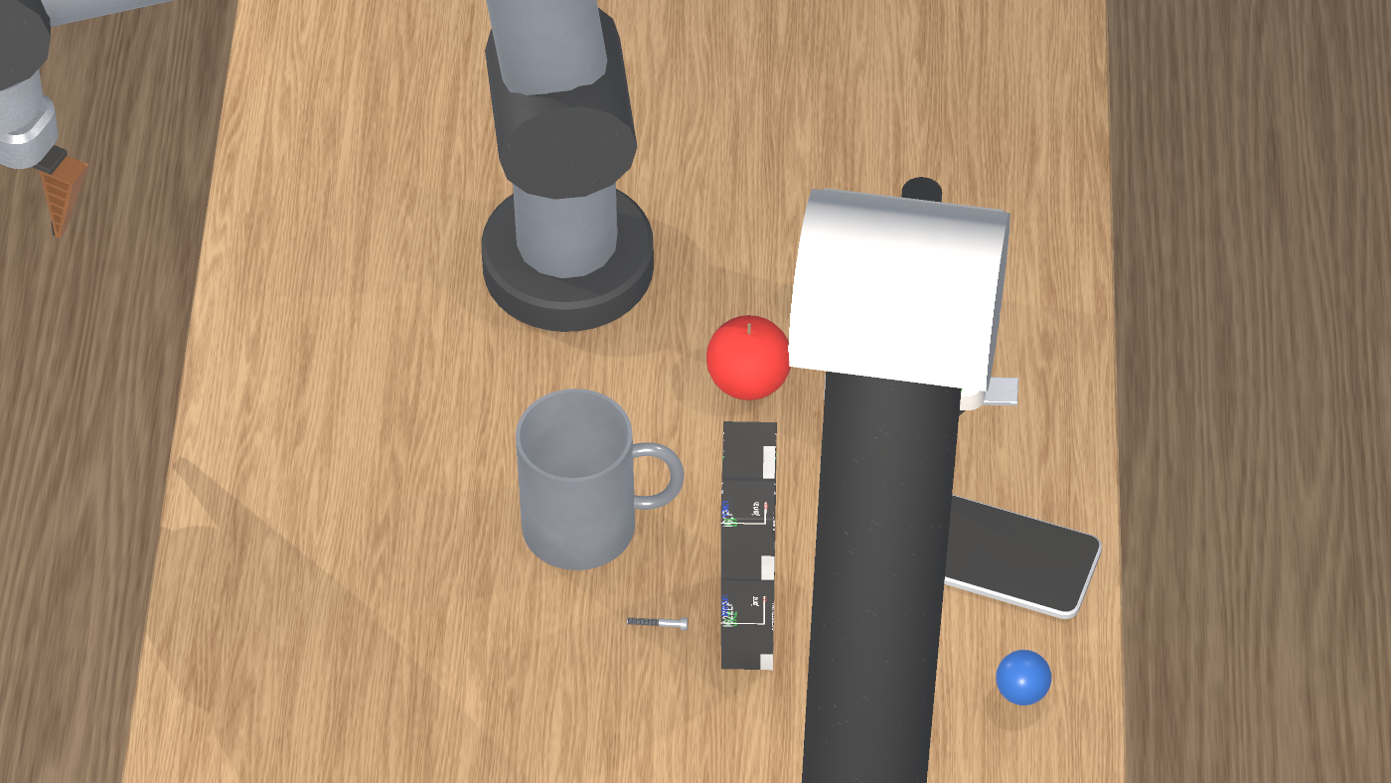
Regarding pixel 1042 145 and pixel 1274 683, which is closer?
pixel 1042 145

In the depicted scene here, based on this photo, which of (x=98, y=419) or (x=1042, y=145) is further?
(x=98, y=419)

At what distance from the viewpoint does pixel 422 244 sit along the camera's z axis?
3273 millimetres

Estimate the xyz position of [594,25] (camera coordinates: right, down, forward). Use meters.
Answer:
(-0.073, -0.264, 3.020)

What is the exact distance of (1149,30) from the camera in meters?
4.27

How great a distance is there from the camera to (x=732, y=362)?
3134 mm

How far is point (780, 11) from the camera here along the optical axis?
3424 millimetres

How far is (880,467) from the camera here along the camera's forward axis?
233.2 centimetres

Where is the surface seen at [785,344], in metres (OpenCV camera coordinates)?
(0.068, -0.035, 3.150)

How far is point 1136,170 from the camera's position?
415.2 cm

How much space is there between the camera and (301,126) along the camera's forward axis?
3.35 metres

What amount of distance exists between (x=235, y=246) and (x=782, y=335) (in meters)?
0.45

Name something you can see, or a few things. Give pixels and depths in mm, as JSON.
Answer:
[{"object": "ball", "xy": [1023, 677], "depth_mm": 2974}, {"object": "mug", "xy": [582, 478], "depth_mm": 2995}]

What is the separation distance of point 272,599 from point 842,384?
86.5 cm

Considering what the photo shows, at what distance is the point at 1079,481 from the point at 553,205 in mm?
444

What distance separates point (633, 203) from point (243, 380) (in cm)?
33.2

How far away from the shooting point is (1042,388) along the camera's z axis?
3182mm

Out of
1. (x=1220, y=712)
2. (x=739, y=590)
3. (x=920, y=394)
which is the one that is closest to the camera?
(x=920, y=394)
